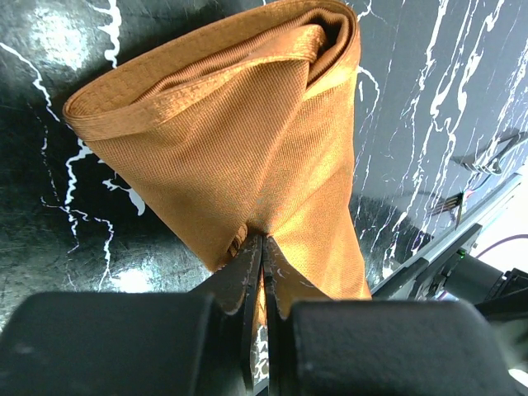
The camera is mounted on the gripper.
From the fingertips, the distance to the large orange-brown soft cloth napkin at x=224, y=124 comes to 6 cm.
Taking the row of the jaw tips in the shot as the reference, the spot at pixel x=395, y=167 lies above it.
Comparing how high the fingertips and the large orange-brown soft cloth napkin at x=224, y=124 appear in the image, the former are lower.
